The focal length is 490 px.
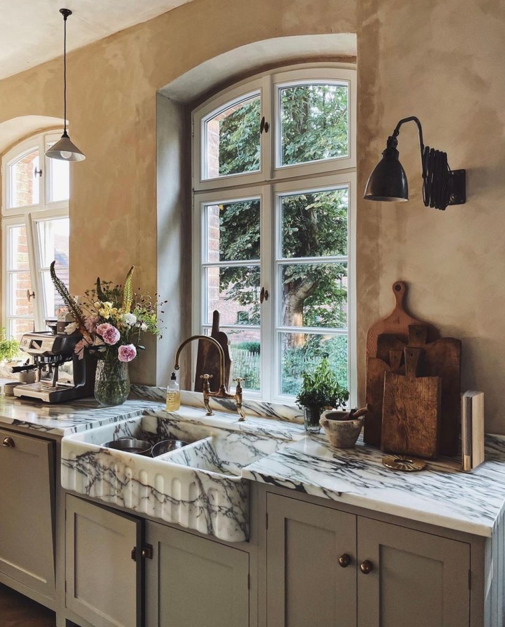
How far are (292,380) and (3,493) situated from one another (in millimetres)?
1489

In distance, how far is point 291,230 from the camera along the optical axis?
7.95 feet

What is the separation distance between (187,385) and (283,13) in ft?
6.30

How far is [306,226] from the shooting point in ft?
7.77

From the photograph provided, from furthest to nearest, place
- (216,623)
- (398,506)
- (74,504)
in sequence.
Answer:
(74,504) → (216,623) → (398,506)

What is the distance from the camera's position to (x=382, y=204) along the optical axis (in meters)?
1.92

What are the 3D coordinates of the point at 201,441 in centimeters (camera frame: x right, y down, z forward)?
(-22, 55, 207)

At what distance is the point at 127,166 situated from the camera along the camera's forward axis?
2.73 m

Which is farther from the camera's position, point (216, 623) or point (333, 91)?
point (333, 91)

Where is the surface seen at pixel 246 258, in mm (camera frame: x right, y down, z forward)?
(-32, -294, 2582)

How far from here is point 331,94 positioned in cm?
231

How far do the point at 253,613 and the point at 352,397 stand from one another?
0.98 m

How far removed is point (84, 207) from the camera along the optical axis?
293cm

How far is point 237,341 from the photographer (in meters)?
2.61

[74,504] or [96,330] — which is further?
[96,330]

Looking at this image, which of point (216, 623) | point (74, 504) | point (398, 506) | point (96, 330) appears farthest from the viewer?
point (96, 330)

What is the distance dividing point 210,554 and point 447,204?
4.80 feet

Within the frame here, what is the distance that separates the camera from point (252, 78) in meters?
2.53

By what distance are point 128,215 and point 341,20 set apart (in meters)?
1.45

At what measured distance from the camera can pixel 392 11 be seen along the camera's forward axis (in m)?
1.89

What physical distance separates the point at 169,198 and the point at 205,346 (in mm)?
838

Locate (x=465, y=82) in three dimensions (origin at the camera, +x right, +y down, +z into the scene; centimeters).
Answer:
(76, -82, 174)
